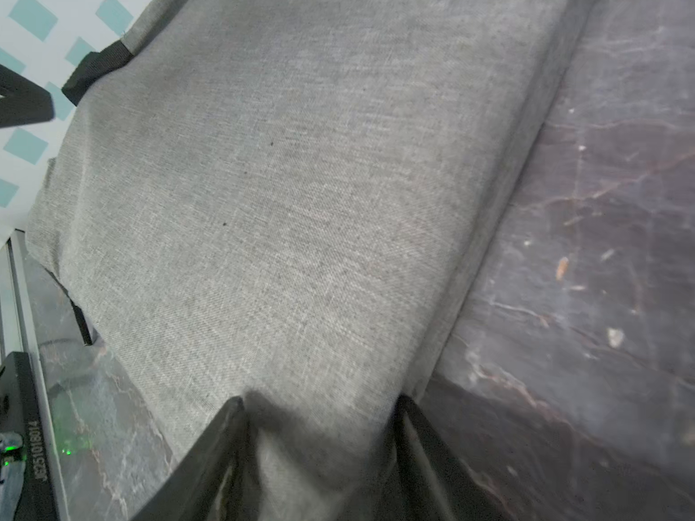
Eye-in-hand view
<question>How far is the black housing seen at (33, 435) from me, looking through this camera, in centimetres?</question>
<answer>approx. 18.6 cm</answer>
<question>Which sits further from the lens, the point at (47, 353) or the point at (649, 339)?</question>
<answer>the point at (47, 353)</answer>
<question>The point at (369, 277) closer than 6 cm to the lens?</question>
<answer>no</answer>
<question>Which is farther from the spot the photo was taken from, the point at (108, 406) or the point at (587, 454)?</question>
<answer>the point at (108, 406)</answer>
